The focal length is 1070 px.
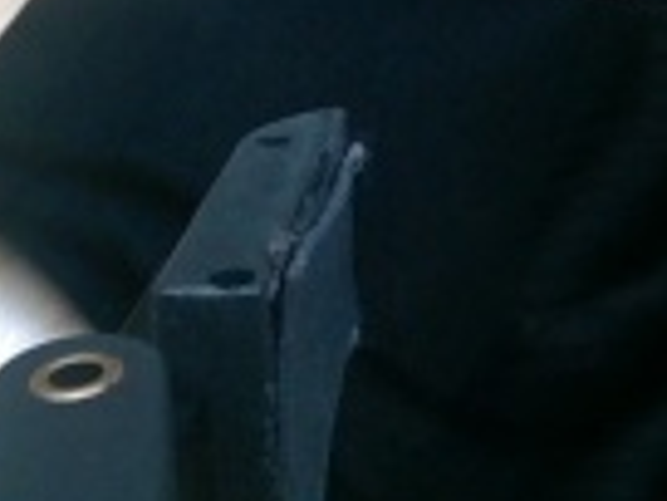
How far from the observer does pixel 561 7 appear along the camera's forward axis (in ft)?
0.545

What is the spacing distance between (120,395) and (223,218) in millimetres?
18

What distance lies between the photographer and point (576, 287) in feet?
0.416

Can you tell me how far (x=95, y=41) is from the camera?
167mm

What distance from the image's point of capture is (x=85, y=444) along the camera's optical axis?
6.4cm

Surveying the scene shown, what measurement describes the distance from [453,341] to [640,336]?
0.025 m

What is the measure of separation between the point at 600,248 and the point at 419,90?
4.4 centimetres

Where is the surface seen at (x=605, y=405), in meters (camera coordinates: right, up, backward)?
(0.032, -0.018, -0.122)

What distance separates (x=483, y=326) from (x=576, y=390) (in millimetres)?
15

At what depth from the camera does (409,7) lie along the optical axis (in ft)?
0.541

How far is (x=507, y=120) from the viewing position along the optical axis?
150mm

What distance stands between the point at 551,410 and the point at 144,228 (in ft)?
0.203

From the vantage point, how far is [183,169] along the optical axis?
0.508ft

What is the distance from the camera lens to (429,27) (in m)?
0.163

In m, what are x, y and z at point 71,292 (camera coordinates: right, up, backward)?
(-0.035, -0.005, -0.153)

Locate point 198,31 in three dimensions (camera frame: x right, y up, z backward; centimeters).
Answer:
(-2.1, 3.4, -16.8)

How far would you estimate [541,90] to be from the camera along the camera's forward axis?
0.151 metres
